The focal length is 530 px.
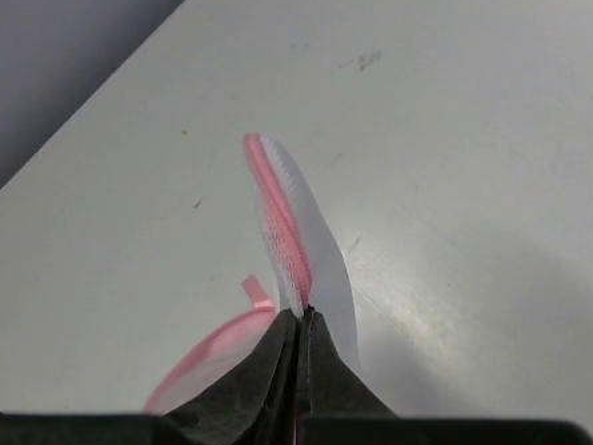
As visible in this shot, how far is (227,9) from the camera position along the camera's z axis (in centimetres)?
59.8

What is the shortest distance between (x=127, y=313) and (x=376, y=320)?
23.7 cm

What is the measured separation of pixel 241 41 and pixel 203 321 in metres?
0.300

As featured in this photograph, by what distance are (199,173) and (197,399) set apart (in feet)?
1.491

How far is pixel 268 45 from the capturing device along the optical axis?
558 mm

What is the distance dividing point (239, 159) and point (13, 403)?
319 mm

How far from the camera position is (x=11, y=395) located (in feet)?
1.659

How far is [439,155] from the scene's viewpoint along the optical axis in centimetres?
44.7

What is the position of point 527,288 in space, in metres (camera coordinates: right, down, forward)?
(0.173, 0.049, 0.382)

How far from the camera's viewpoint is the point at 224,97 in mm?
551

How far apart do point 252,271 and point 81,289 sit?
18.4cm

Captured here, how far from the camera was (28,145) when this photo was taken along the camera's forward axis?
0.655m

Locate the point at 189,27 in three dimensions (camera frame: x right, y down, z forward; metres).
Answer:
(-0.119, -0.218, 0.607)

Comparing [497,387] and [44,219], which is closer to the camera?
[497,387]

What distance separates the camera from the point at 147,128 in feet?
1.874

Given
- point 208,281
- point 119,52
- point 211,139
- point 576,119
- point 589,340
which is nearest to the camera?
point 589,340

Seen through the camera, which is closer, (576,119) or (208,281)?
(576,119)

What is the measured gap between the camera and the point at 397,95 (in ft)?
1.584

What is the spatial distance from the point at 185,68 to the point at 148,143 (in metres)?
0.094

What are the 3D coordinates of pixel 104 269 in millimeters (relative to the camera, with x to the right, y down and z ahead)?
(-189, 47, 521)

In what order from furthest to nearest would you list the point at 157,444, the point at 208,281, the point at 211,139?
the point at 211,139, the point at 208,281, the point at 157,444

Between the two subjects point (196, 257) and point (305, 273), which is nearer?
point (305, 273)

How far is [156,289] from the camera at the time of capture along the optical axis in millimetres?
493
